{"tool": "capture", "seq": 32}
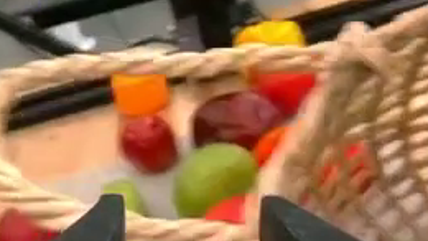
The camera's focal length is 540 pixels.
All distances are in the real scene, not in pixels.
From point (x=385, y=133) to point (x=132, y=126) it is 34 cm.
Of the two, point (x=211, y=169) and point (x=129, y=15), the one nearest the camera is point (x=211, y=169).
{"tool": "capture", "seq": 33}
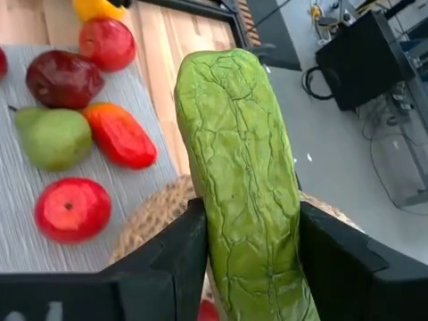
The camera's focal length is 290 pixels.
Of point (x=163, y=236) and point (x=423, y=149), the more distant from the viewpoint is point (x=423, y=149).
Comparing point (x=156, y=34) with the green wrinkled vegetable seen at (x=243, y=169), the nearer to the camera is the green wrinkled vegetable seen at (x=243, y=169).
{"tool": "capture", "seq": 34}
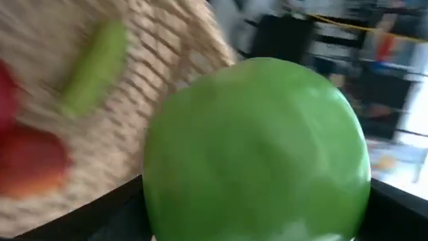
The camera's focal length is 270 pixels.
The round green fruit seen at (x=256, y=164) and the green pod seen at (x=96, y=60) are 29 cm apart.
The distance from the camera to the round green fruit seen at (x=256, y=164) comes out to 8 cm.
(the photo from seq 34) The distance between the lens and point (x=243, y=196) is 8 cm.
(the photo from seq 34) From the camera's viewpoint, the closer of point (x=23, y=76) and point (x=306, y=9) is point (x=23, y=76).
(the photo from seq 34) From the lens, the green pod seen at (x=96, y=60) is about 32 cm away.
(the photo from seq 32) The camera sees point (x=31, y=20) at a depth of 111 cm.
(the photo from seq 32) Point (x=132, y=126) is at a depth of 58 cm.
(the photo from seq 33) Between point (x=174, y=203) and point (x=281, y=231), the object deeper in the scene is point (x=174, y=203).
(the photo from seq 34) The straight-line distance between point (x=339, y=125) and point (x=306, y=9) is 367 cm.
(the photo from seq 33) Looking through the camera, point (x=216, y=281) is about 9 cm away.
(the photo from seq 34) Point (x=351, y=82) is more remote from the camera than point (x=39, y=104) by 289 cm.
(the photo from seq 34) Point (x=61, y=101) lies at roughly 31 cm from the camera.
